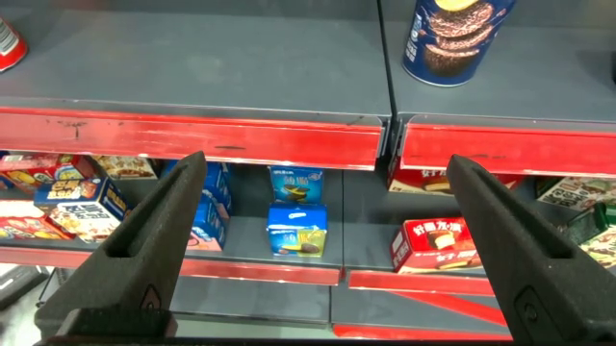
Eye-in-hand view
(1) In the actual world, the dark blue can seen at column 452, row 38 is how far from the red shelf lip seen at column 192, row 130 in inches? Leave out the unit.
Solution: 9.4
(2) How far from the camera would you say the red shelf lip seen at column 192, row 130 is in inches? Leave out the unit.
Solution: 10.8
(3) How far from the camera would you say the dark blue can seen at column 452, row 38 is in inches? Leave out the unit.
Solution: 10.7
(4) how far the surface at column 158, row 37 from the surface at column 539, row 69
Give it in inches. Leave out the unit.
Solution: 15.1
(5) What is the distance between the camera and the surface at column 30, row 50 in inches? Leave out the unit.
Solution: 12.0
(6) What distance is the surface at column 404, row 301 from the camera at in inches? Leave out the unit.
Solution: 34.8
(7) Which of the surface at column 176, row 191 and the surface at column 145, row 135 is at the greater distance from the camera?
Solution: surface at column 145, row 135
